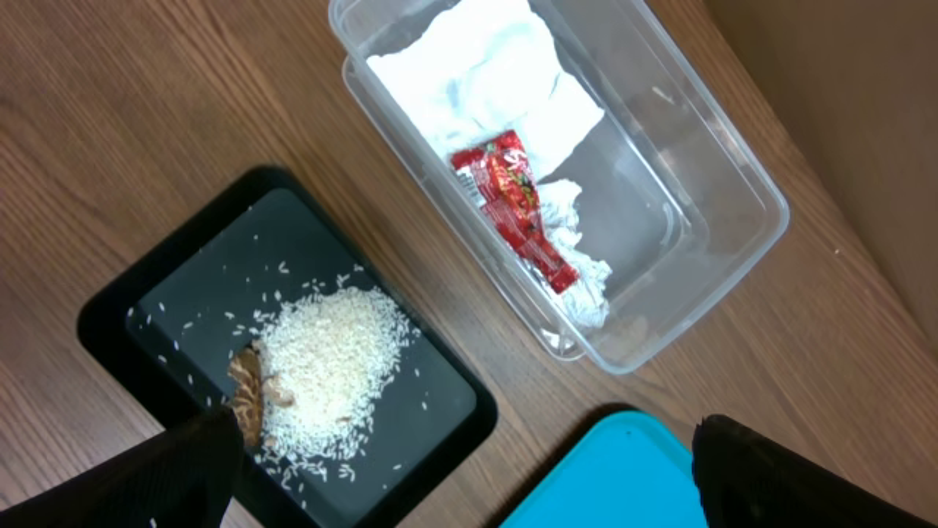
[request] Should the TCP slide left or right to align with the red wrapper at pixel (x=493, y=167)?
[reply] Right, that's it.
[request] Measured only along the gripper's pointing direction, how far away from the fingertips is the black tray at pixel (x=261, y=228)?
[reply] 285 mm or so.
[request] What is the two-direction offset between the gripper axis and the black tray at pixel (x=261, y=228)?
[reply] The gripper should go 169 mm to the left and 68 mm down.
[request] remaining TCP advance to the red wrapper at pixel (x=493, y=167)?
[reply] Approx. 301 mm.
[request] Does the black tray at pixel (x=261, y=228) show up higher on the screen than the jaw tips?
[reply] Yes.
